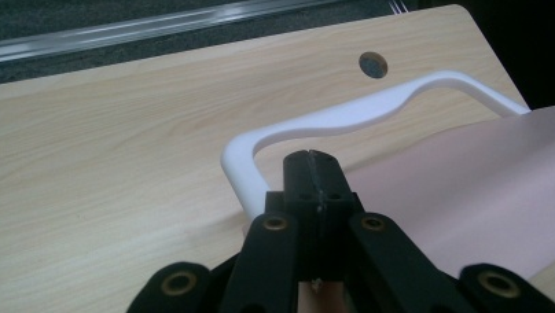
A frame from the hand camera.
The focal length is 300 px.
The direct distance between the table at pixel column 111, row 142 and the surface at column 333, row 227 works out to 0.35 m.
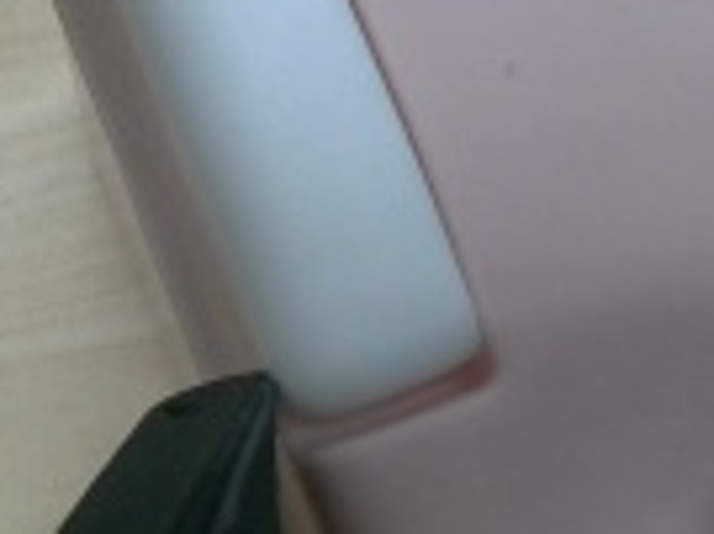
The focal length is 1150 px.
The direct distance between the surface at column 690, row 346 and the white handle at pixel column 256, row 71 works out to 0.05 m.
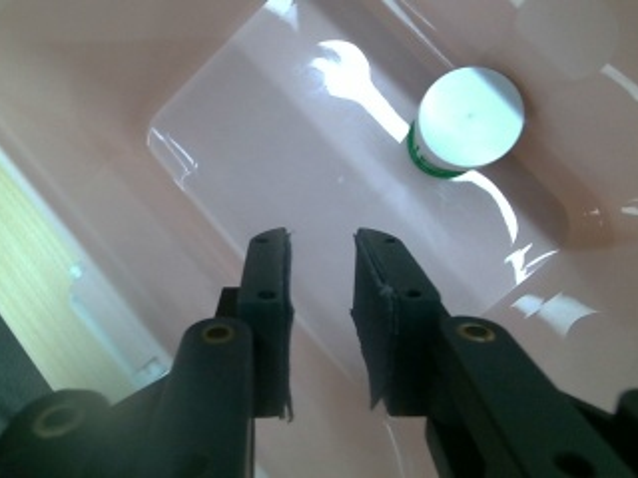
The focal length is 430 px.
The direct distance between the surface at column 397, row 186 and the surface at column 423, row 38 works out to 0.08 m.
